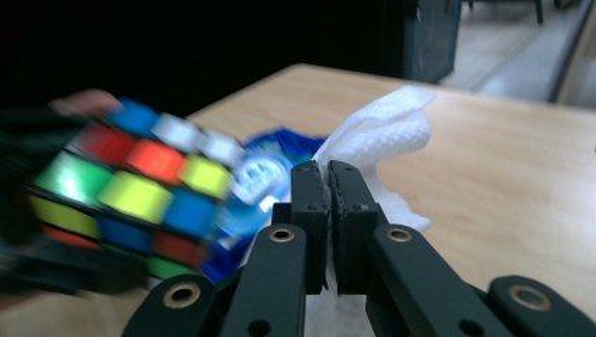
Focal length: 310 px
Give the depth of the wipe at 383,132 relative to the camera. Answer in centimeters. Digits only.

13.7

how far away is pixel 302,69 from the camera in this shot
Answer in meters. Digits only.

0.657

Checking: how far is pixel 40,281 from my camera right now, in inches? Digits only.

4.3

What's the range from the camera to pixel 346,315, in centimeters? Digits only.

8.6

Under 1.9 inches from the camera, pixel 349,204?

no

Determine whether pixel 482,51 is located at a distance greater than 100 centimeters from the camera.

yes

